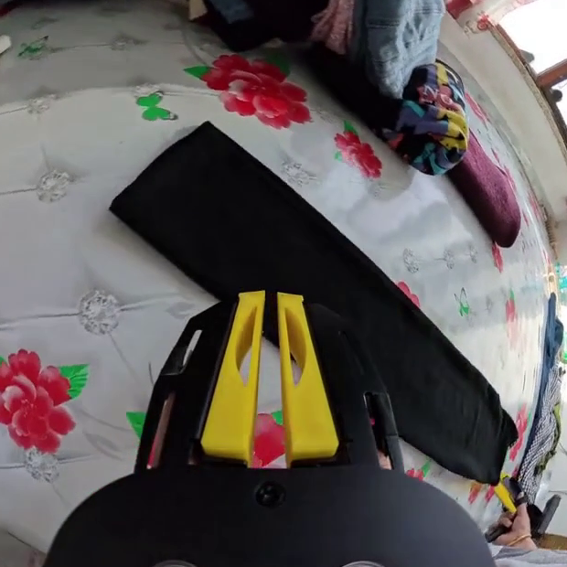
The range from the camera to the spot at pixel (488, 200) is 18.7 inches.
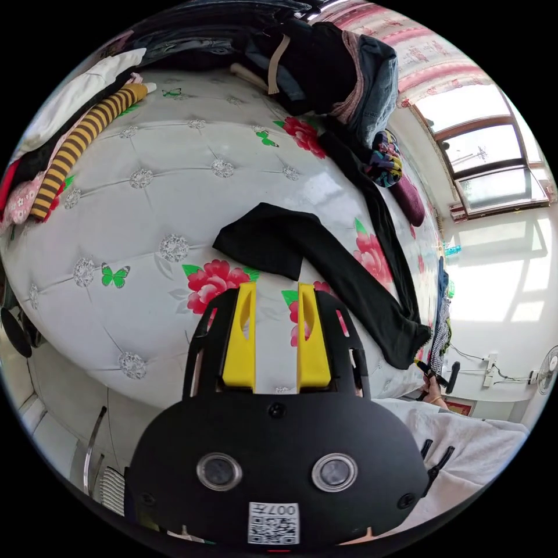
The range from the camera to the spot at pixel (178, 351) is 6.4 inches.
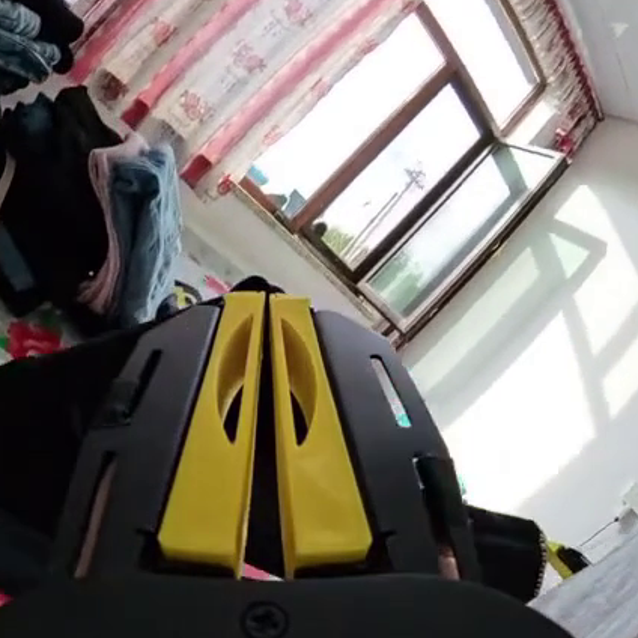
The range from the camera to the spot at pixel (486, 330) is 104.2 inches.
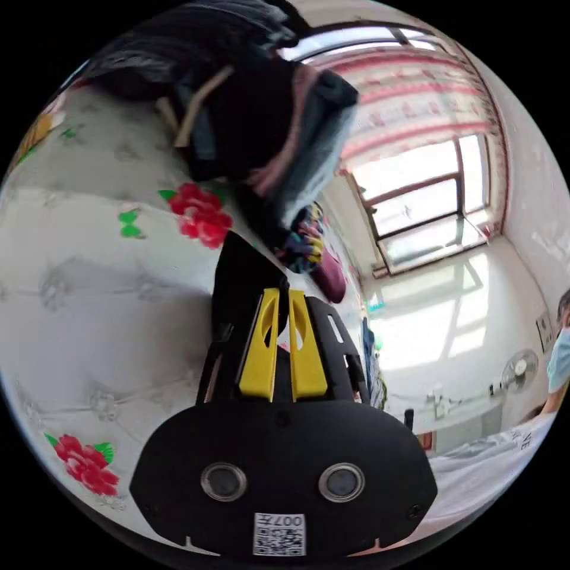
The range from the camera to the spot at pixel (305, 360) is 2.8 inches.
